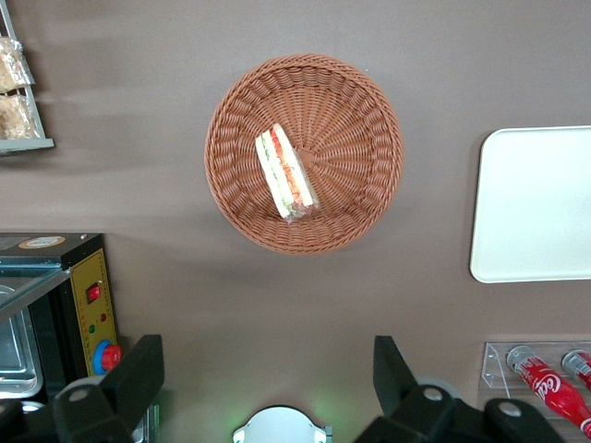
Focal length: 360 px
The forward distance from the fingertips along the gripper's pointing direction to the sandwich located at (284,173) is 34.7 centimeters.
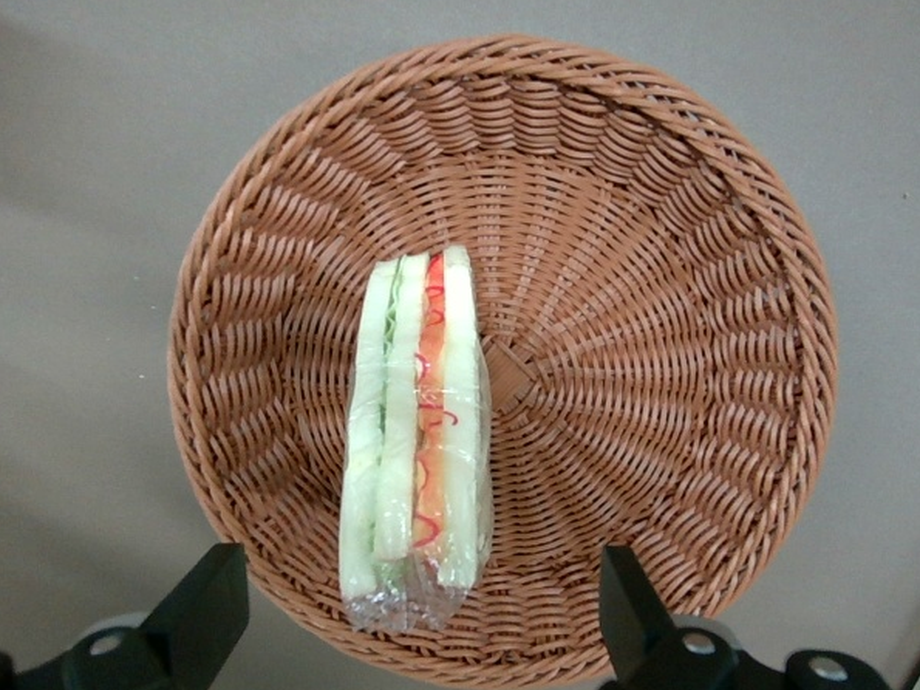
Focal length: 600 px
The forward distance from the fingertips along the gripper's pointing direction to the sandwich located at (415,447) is 5.8 centimeters.
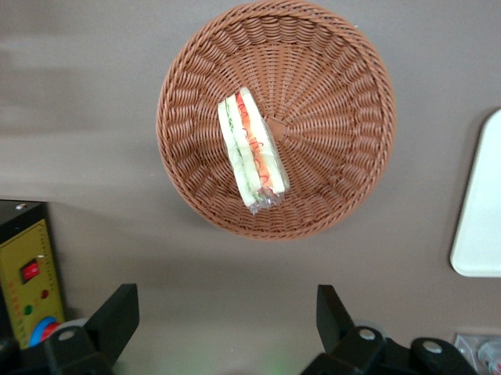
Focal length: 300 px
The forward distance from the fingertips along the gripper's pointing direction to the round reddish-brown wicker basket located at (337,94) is 25.6 centimeters.
